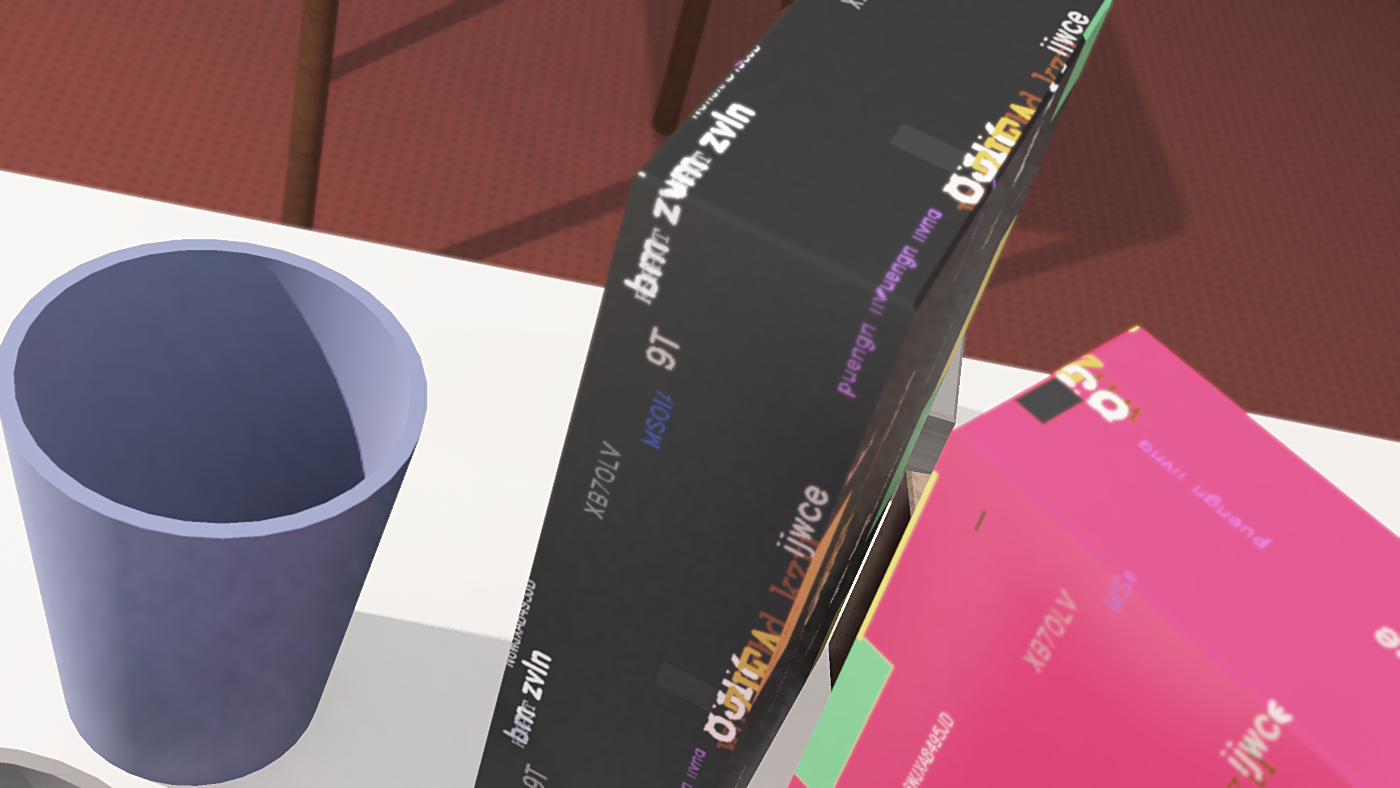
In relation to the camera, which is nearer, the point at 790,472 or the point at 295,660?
the point at 790,472

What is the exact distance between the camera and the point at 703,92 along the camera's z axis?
2.171 m

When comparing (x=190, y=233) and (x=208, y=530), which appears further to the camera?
(x=190, y=233)

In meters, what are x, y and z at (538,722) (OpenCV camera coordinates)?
(-0.027, 0.054, 0.315)

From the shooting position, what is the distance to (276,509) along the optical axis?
0.376 meters

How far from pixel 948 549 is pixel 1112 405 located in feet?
0.086

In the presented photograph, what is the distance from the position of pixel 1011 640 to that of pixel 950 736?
0.069ft

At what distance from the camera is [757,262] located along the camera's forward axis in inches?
9.42

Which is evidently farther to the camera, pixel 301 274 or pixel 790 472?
pixel 301 274

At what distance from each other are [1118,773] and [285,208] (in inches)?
59.35

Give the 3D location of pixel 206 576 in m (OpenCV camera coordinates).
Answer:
(-0.079, 0.029, 0.304)

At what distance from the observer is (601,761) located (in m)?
0.313

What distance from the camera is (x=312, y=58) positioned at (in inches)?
60.68

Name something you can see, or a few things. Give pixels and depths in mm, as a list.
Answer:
- cup (205, 437): 367 mm

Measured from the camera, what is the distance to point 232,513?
379 millimetres

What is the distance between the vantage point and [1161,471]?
22.2 cm

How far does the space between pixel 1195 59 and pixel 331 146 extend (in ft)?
3.841

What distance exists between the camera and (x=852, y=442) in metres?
0.250
